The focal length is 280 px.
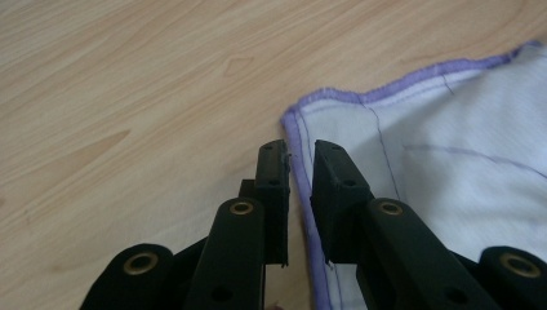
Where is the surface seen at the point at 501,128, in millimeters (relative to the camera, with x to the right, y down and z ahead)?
(110, -13, 134)

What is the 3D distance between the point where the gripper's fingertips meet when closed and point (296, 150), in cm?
2.5

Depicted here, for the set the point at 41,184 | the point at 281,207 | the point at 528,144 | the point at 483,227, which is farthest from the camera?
the point at 41,184

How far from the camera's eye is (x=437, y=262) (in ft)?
0.174

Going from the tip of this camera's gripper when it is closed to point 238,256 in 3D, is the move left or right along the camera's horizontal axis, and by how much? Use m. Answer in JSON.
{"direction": "left", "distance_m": 0.017}

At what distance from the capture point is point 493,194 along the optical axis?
114 mm

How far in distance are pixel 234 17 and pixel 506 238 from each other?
190mm

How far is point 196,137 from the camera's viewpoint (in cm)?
15.3

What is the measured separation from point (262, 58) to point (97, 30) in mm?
127

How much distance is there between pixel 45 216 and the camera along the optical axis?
142mm

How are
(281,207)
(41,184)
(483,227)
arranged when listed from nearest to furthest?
(281,207) < (483,227) < (41,184)

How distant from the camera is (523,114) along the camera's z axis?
135 millimetres

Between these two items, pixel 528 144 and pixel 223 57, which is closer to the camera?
pixel 528 144

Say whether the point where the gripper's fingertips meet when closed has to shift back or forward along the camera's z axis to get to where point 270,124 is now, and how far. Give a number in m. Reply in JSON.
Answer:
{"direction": "forward", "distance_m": 0.038}

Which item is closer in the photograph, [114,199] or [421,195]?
[421,195]

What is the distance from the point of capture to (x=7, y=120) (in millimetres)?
172

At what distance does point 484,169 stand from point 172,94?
16.7 cm

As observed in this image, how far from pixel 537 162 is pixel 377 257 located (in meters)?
0.115

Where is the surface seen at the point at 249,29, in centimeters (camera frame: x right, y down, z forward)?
(-1.6, -8.3, 18.4)

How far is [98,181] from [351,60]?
6.17 inches

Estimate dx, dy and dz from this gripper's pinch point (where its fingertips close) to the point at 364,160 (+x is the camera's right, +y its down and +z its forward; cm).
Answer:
(3.5, -0.5, 2.4)

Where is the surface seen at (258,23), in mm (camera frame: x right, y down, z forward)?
(-10, -87, 186)

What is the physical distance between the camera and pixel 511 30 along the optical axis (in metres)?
0.163

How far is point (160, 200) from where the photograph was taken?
0.458ft

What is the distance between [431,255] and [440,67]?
13.8 centimetres

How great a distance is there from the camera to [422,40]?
0.545 feet

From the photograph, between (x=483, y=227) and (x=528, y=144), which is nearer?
(x=483, y=227)
